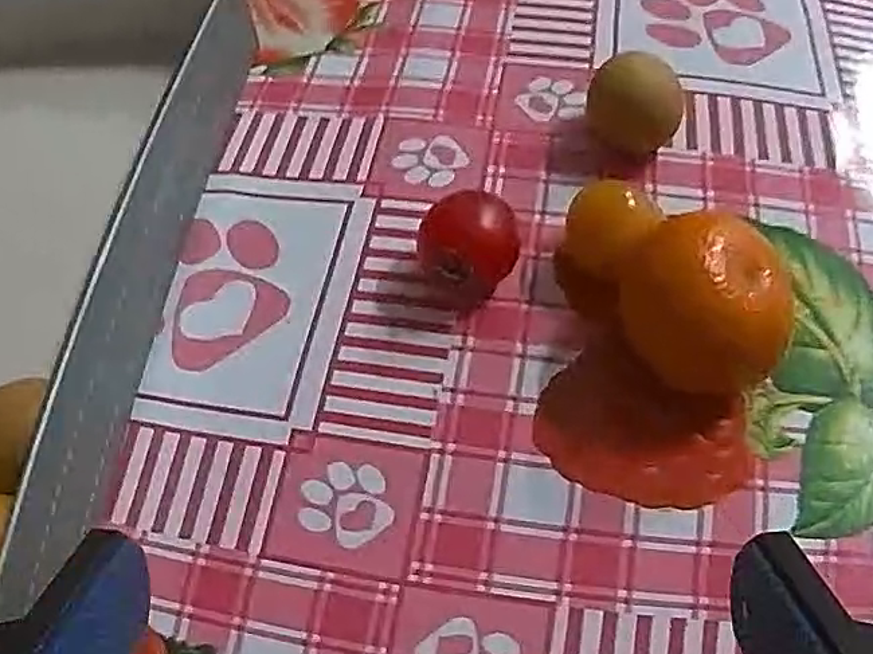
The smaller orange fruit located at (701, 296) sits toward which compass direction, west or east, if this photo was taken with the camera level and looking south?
West.

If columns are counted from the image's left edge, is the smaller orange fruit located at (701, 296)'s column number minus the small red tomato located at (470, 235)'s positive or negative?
Positive.

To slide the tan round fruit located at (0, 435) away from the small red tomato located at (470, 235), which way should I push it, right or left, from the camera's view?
Left.

